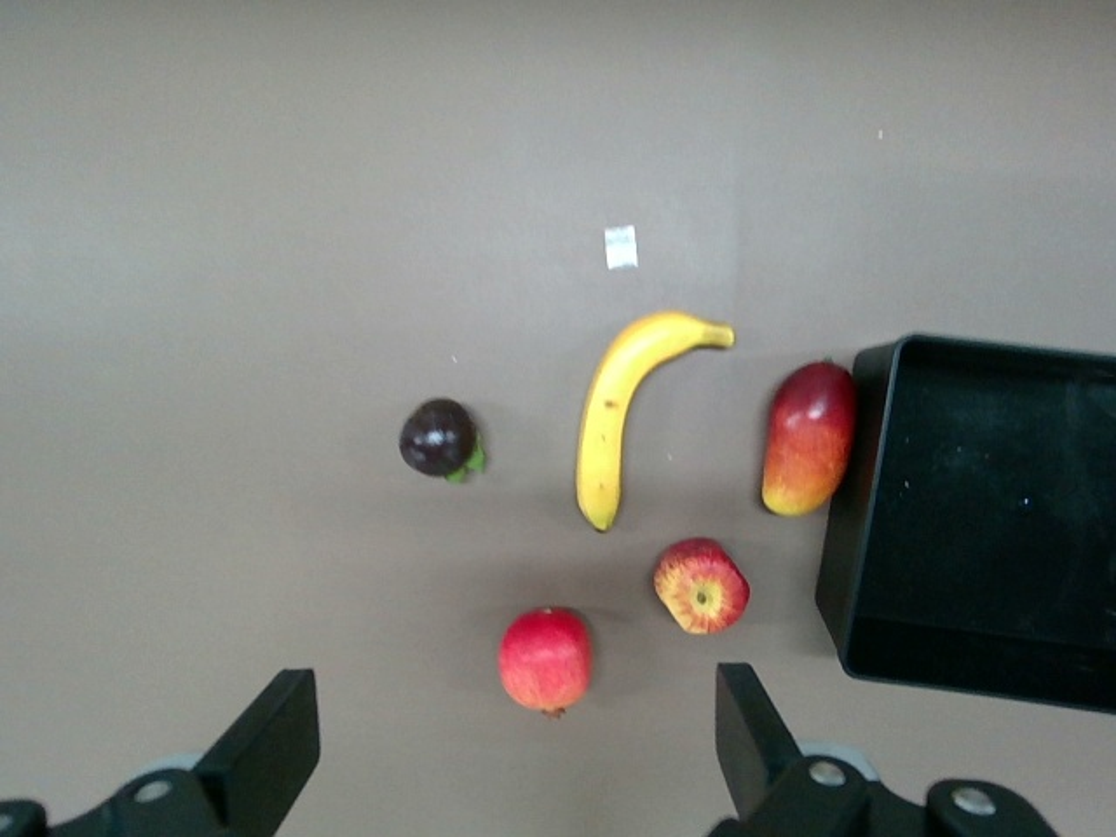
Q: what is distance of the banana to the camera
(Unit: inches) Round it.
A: Close to 20 inches.
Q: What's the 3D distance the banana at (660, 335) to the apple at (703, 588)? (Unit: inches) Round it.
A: It comes to 8 inches.
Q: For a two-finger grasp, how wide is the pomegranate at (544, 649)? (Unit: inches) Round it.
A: Around 3 inches, I'd say.
